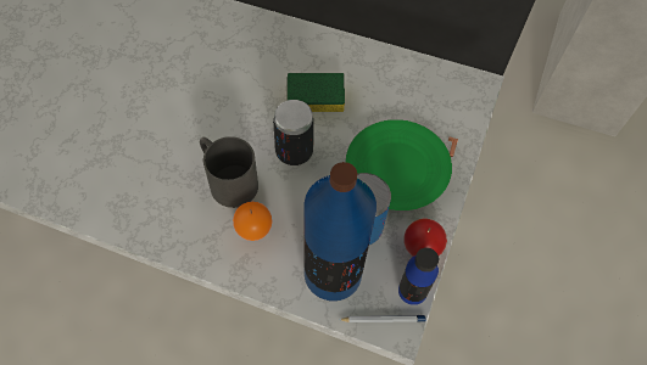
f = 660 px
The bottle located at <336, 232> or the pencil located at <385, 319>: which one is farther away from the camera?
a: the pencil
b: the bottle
a: the pencil
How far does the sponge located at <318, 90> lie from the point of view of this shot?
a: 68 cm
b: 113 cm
b: 113 cm
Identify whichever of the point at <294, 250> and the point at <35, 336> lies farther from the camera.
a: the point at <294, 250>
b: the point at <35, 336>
b: the point at <35, 336>
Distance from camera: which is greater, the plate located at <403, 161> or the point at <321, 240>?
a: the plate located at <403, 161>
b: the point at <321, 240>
a: the plate located at <403, 161>
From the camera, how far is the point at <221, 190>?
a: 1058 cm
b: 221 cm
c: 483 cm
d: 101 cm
d: 101 cm
